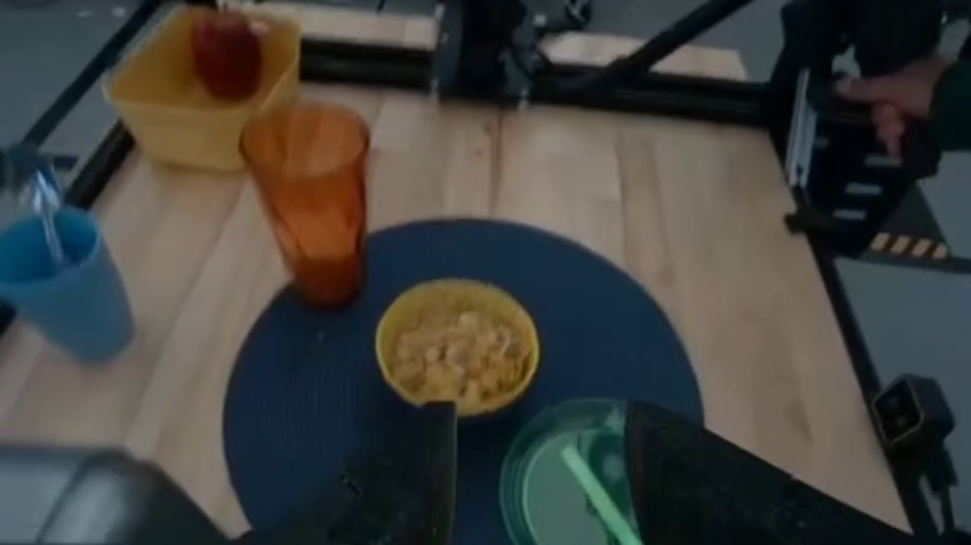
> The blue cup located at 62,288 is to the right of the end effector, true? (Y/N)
N
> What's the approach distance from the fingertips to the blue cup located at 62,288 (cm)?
31.3 centimeters in the pointing direction.
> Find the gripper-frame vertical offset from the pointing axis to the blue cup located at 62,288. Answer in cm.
It's 6.8 centimeters down.
